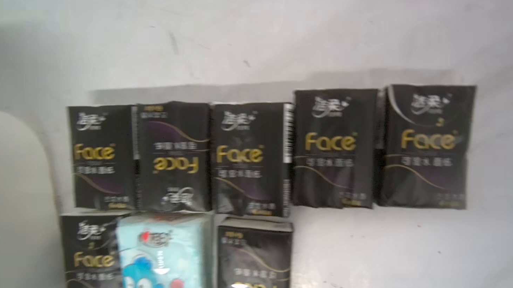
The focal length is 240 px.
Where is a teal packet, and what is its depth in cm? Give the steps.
Location: (167, 259)
Endpoints: (122, 279), (214, 269)
Apparent span = √((214 − 122)² + (279 − 269)²) = 93 px
Physical span ≈ 5.6 cm
Depth = focal length × physical span / apparent span = 240 × 5.6 / 93 = 14.5 cm
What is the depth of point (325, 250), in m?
0.155
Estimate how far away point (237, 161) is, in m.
0.134
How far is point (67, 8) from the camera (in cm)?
16.0
